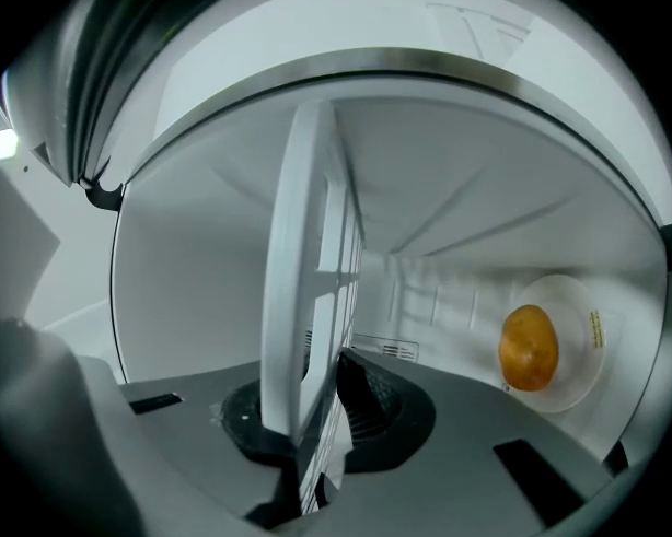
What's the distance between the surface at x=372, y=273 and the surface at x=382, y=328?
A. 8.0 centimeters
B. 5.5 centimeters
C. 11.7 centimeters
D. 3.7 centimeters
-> A
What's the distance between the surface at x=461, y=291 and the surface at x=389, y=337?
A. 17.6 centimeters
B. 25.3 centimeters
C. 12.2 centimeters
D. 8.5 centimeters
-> C
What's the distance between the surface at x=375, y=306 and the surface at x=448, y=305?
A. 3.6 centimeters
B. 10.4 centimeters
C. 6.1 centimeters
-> B
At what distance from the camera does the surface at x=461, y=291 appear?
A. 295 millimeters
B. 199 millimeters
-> B
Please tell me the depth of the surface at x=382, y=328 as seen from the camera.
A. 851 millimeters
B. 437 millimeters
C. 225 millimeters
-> C
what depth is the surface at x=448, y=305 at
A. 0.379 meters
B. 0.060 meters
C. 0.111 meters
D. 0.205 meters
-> D
